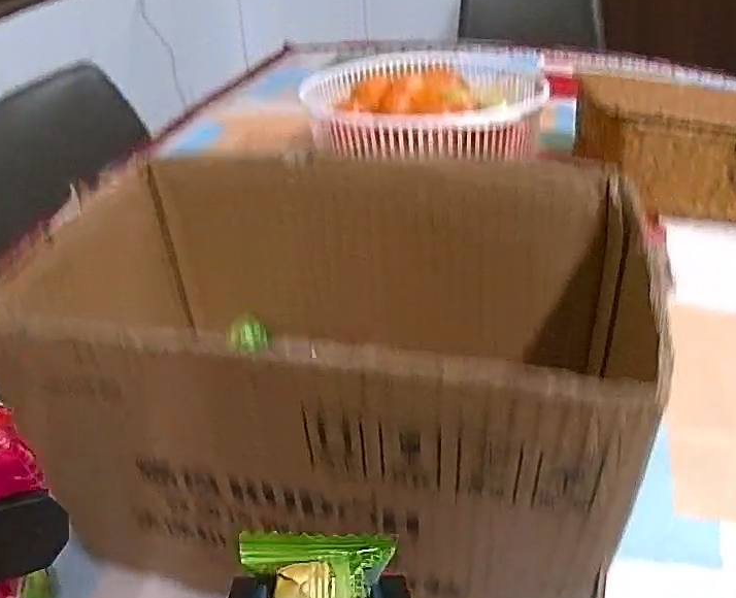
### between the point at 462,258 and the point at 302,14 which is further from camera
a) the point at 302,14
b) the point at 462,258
a)

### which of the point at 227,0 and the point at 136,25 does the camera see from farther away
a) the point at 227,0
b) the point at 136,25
a)

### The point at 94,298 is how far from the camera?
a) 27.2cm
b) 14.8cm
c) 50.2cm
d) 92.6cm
a)

